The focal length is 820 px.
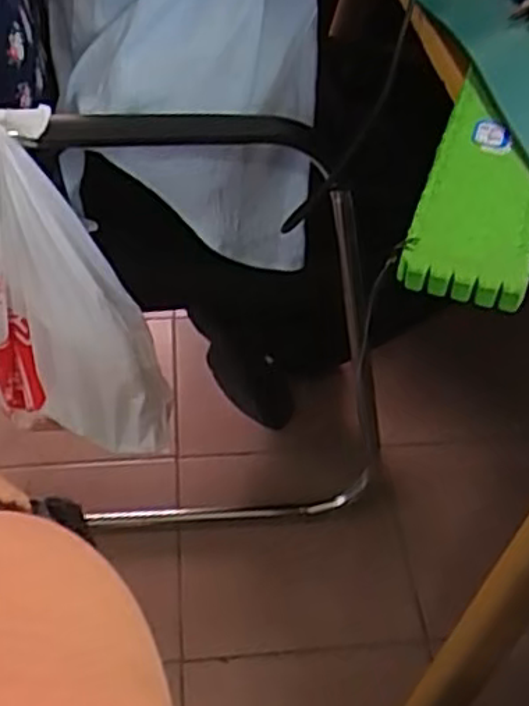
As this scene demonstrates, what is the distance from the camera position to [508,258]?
39.3 centimetres

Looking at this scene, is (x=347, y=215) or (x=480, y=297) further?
(x=347, y=215)

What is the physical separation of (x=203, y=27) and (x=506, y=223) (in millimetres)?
489

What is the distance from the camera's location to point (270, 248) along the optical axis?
88.1 centimetres

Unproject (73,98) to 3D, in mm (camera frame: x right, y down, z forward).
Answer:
(-195, -260, 820)

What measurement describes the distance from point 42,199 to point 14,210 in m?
0.029

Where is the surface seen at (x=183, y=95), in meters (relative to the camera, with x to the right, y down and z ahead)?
(-0.081, -0.255, 0.792)

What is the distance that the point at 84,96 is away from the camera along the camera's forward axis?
807mm

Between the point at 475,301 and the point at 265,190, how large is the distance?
490 millimetres

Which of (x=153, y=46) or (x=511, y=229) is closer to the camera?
(x=511, y=229)

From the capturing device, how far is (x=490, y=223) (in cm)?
41.3

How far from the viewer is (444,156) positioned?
0.465 m

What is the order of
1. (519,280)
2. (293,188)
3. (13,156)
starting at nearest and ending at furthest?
(519,280) < (13,156) < (293,188)

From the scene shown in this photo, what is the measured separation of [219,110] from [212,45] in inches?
2.54

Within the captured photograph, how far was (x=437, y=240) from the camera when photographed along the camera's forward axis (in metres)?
0.406

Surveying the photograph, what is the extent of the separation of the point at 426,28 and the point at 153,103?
0.280m

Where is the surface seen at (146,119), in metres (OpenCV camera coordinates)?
(-0.116, -0.231, 0.793)

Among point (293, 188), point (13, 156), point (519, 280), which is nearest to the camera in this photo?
point (519, 280)

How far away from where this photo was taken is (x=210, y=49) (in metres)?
0.794

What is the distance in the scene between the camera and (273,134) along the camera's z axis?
80.9 cm

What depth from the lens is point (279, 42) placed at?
81.4 cm

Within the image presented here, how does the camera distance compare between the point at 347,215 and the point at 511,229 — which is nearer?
the point at 511,229
